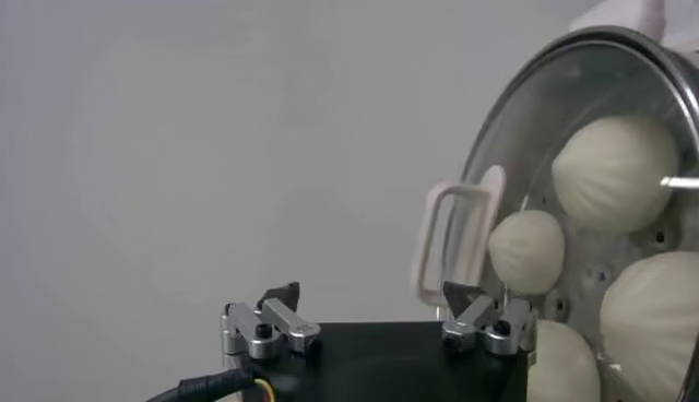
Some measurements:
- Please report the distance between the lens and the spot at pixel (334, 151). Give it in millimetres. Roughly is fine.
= 552
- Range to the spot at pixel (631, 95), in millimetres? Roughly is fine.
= 232
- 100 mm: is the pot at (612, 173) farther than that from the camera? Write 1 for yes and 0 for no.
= 1
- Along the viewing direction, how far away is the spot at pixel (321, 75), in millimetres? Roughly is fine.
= 537
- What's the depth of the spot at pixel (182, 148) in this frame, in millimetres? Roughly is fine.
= 549
